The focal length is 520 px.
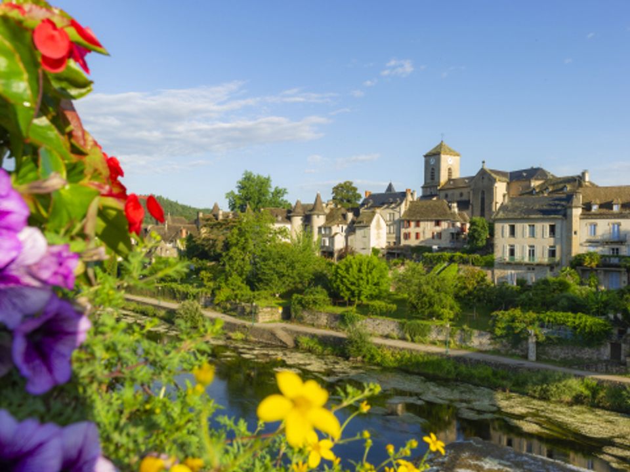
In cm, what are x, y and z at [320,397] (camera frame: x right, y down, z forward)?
(1, 37, 118)

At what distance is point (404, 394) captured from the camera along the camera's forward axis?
25438 millimetres

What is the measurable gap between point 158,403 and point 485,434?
864 inches

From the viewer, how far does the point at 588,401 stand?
81.9 feet

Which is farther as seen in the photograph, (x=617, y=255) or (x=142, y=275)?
(x=617, y=255)

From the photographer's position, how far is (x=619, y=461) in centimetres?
1867

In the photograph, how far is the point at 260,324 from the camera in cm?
4056

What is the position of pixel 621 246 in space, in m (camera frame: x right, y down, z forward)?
(24.97, 0.83, 42.47)

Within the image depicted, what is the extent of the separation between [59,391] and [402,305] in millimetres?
41077

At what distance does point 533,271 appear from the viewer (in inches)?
1777

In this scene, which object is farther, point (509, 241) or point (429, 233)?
point (429, 233)

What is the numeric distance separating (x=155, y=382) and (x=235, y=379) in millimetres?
25458

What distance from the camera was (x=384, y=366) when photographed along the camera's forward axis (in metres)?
30.8

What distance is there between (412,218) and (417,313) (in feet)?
82.5

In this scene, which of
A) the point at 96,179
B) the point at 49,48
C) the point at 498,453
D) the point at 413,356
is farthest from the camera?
the point at 413,356

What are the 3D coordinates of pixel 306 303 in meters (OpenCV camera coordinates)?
(-0.71, 5.39, 41.72)

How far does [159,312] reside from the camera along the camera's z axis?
41.1 m

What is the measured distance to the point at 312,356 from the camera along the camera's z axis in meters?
32.9

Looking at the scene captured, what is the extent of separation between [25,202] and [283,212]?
73474 mm

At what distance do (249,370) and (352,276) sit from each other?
15.2 m

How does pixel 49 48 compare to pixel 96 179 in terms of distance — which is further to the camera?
pixel 96 179

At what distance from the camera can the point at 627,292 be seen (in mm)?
31797

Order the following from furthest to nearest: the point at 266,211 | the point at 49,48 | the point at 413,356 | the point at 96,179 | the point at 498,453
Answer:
the point at 266,211, the point at 413,356, the point at 498,453, the point at 96,179, the point at 49,48
